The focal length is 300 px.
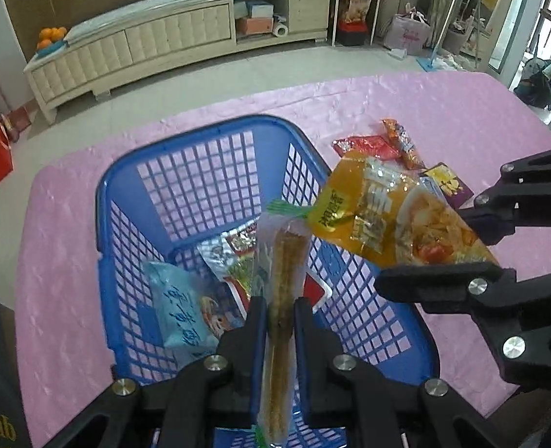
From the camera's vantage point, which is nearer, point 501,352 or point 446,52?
point 501,352

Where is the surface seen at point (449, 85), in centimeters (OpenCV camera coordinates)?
(39.8, -31.7, 54.4)

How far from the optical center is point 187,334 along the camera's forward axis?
0.652 feet

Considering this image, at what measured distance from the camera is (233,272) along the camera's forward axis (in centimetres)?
29.0

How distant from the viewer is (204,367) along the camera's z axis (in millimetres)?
75

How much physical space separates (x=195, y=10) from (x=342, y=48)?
2.944 ft

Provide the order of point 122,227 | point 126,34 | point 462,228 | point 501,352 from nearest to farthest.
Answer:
1. point 501,352
2. point 462,228
3. point 122,227
4. point 126,34

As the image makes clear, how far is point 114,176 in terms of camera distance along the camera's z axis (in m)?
0.220

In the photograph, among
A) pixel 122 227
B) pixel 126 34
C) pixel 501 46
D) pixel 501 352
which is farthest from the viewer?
pixel 501 46

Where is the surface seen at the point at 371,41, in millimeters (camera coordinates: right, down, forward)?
(616, -1183, 1595)

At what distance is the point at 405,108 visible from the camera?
476mm

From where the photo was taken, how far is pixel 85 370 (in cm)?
23.6

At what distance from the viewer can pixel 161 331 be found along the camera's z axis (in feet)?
0.666

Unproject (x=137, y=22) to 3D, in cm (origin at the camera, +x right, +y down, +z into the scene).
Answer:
(-66.2, -96.3, 107.2)

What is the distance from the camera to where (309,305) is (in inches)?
4.28

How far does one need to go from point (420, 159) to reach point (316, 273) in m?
0.248

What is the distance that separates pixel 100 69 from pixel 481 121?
1.589 metres

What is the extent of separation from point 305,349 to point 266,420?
5.9 cm

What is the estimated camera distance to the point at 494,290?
7.8 cm

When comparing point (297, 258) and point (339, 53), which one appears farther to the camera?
point (339, 53)

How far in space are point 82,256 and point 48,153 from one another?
3.946ft

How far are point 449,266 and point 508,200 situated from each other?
46mm

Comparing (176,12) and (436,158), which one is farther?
(176,12)
